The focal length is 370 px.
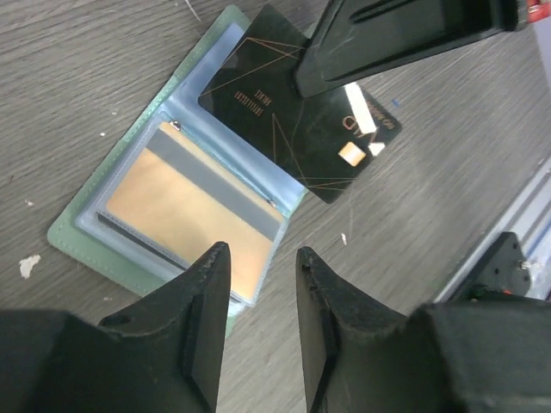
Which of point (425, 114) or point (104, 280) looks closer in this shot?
point (104, 280)

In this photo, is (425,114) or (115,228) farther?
(425,114)

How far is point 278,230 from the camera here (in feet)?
0.703

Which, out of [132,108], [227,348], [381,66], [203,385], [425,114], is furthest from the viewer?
[425,114]

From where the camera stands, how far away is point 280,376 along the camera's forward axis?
9.05 inches

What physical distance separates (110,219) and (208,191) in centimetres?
5.1

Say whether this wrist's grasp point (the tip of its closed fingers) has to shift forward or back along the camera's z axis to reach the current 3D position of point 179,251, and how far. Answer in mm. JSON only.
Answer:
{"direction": "forward", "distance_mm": 29}

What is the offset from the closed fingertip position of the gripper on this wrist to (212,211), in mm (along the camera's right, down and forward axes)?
(-27, -16, 43)

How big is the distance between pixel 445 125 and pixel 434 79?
0.040 m

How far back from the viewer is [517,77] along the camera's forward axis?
15.51 inches

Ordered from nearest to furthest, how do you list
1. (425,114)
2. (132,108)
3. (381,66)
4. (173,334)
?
(173,334) < (381,66) < (132,108) < (425,114)

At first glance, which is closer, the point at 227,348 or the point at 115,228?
the point at 115,228

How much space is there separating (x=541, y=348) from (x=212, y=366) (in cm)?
8.1

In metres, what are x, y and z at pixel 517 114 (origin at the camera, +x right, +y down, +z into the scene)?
(0.255, -0.096, 0.394)

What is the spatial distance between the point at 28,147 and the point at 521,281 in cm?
42.4

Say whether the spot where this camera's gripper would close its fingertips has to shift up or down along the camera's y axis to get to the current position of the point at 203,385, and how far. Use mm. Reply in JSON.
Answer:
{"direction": "down", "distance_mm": 22}

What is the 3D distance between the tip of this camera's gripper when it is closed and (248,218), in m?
0.056

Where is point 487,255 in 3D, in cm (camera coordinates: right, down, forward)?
(19.8, 4.6, 35.0)

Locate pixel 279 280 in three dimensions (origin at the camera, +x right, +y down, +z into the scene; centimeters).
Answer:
(0.2, 4.6, 23.1)

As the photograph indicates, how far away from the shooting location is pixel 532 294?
0.393 metres

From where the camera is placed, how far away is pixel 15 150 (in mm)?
157

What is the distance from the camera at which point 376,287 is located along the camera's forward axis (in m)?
0.277

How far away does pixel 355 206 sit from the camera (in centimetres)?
26.5

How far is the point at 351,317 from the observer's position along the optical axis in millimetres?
76

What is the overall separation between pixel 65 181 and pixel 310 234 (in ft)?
0.473

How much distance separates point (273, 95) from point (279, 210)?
0.072 m

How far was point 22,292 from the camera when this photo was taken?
0.158 m
